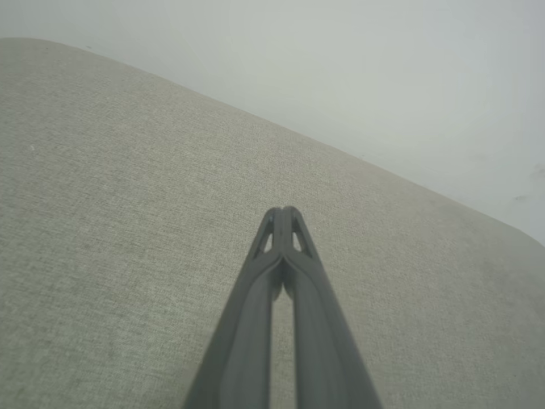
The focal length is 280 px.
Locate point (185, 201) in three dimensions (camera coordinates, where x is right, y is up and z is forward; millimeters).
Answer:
(-76, 3, 249)

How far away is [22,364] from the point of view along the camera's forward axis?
0.464 feet

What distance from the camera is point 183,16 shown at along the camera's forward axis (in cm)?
51.7

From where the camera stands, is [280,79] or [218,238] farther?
[280,79]

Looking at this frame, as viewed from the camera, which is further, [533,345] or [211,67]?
[211,67]

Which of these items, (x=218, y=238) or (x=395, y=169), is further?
(x=395, y=169)

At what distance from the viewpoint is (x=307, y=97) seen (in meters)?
0.593

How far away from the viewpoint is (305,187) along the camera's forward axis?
33.4 centimetres

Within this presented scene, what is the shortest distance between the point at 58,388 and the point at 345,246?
0.234 metres

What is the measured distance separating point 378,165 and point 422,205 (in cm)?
28.5

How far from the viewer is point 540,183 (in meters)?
0.688

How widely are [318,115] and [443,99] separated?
27.4 centimetres

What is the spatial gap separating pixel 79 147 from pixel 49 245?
0.106 m

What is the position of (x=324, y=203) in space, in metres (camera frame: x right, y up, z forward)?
(0.060, 0.003, 0.323)

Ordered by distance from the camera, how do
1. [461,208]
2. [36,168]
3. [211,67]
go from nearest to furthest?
[36,168] → [461,208] → [211,67]

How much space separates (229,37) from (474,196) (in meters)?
0.735

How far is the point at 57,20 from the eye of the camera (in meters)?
0.539

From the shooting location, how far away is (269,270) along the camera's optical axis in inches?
3.06

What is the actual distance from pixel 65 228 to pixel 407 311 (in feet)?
0.932

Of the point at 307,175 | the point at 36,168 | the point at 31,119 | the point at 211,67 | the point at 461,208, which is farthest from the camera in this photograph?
the point at 211,67

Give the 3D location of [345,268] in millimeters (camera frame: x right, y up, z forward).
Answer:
(68, -60, 260)

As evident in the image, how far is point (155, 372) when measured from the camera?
6.27 inches

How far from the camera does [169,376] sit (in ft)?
0.527
